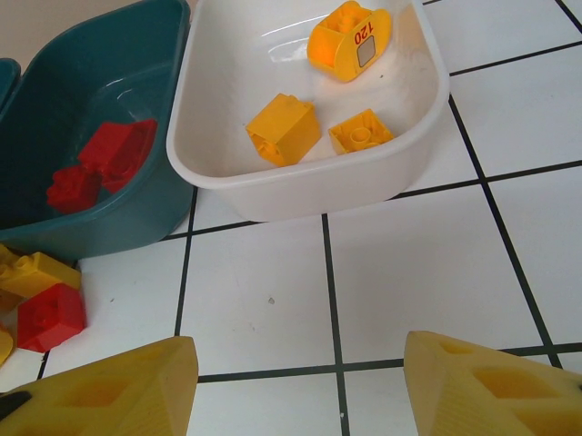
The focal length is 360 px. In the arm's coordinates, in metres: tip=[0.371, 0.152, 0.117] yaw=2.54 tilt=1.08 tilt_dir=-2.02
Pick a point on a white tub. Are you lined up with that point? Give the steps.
White tub: pixel (245, 56)
Where the gripper would land if it went straight down: (357, 406)
Gap right in the picture ≈ -0.070 m
Gap up in the picture ≈ 0.300 m
Picture right, in the arm's axes = (cos(yaw), sin(yaw)) = (cos(2.54), sin(2.54)) = (-0.824, 0.566)
Picture up, in the arm's axes = (-sin(yaw), cos(yaw)) = (-0.566, -0.824)
Move = gap right × picture right + gap up × picture up = -0.070 × (-0.824, 0.566) + 0.300 × (-0.566, -0.824) = (-0.112, -0.287) m
Goal = tip + move = (0.371, 0.152) + (-0.112, -0.287) = (0.259, -0.135) m
Length of the move = √((-0.112)² + (-0.287)²) = 0.308 m
Lined up (within 0.02 m)? 0.308 ≥ 0.02, so no
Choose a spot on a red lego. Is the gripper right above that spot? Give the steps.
Red lego: pixel (51, 317)
Where the gripper would land if it went straight down: (357, 406)
Gap right in the picture ≈ -0.187 m
Gap up in the picture ≈ 0.055 m
Picture right, in the arm's axes = (cos(yaw), sin(yaw)) = (cos(2.54), sin(2.54)) = (-0.824, 0.566)
Picture up, in the arm's axes = (-sin(yaw), cos(yaw)) = (-0.566, -0.824)
Move = gap right × picture right + gap up × picture up = -0.187 × (-0.824, 0.566) + 0.055 × (-0.566, -0.824) = (0.123, -0.151) m
Goal = tip + move = (0.371, 0.152) + (0.123, -0.151) = (0.494, 0.001) m
Length of the move = √(0.123² + (-0.151)²) = 0.195 m
Lined up (within 0.02 m)? 0.195 ≥ 0.02, so no
